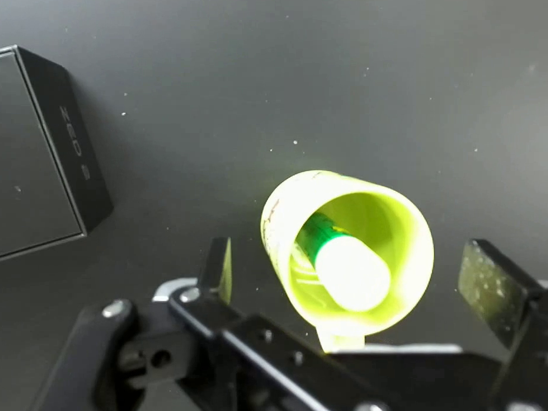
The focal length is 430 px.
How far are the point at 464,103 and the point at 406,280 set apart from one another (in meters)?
0.160

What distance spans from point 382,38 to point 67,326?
31.0cm

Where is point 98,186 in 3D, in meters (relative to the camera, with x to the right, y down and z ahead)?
(-0.114, -0.012, 0.278)

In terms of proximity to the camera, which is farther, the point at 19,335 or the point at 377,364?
the point at 19,335

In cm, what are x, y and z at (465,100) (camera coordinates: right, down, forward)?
(14.6, -8.1, 33.3)

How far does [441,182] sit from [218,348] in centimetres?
29.1

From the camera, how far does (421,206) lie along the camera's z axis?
1.126ft

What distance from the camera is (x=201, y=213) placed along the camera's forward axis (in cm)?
31.5

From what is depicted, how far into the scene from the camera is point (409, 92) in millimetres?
325

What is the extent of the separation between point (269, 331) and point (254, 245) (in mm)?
233

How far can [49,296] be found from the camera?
12.11 inches

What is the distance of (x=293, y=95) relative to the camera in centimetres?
31.1

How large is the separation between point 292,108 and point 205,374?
234mm

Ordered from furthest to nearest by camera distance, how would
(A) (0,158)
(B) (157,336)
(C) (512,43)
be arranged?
1. (C) (512,43)
2. (A) (0,158)
3. (B) (157,336)

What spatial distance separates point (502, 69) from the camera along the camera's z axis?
0.334 m

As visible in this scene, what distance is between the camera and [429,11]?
12.46 inches

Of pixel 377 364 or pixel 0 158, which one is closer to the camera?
pixel 377 364

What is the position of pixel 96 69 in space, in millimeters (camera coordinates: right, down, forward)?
(-118, -91, 286)

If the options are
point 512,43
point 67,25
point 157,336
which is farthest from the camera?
point 512,43

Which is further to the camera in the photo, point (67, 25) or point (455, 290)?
point (455, 290)

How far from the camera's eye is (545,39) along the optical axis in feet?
1.099

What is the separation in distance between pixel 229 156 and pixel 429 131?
155 millimetres

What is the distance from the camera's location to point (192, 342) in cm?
10.8
